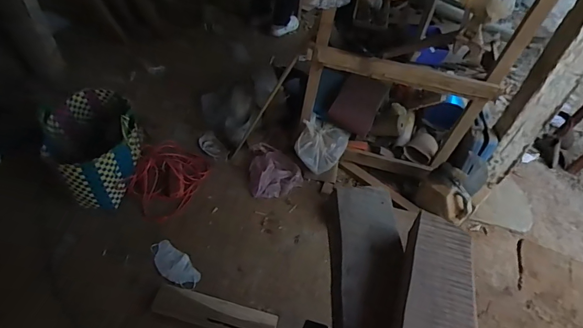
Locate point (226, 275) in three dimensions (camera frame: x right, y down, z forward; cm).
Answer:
(-26.7, 45.3, 154.3)

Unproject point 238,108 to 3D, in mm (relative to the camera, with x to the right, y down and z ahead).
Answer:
(-289, -302, 2074)

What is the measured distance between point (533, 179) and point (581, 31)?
917mm

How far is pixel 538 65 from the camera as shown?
5.304 ft

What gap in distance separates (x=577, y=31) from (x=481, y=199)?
28.92 inches

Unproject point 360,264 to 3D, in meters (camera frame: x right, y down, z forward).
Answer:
(0.136, 0.201, 0.779)

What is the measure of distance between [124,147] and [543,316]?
1.489 meters

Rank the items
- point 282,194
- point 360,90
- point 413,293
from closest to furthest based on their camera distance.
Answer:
1. point 413,293
2. point 282,194
3. point 360,90

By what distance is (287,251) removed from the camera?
165.0 centimetres

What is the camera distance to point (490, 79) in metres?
1.434

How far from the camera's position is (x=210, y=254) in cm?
159.3

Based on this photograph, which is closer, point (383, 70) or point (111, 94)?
point (383, 70)

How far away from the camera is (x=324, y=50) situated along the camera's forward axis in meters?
1.501

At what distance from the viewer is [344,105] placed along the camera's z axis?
2156mm

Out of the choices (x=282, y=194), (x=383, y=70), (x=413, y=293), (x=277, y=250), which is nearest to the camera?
(x=413, y=293)

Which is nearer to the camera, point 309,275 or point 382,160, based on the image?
point 309,275

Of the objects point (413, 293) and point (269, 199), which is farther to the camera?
point (269, 199)

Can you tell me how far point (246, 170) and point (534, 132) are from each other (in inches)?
51.14

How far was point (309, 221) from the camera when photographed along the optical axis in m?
1.746

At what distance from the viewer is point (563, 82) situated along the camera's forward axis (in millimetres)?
1545

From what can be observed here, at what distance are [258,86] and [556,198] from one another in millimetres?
1647

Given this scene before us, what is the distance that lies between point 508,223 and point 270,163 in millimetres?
1159

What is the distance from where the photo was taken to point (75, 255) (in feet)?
4.778
